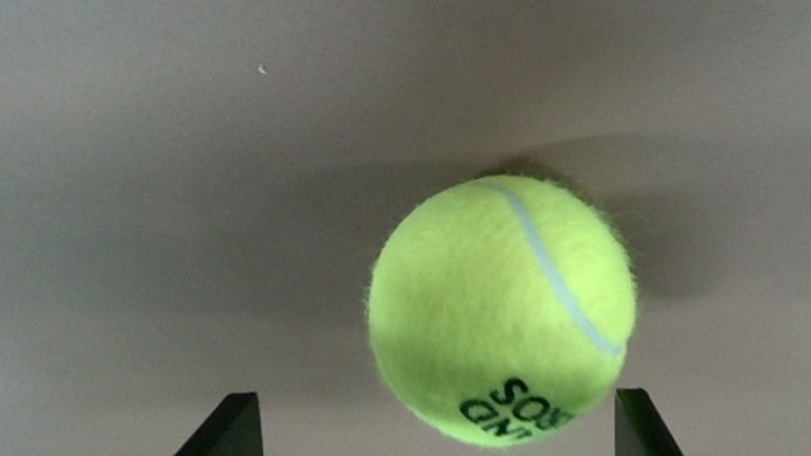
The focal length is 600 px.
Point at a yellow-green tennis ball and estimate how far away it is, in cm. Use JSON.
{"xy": [503, 293], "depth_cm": 13.1}
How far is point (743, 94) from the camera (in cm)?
14.7
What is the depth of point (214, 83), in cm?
16.2
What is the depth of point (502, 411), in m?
0.135
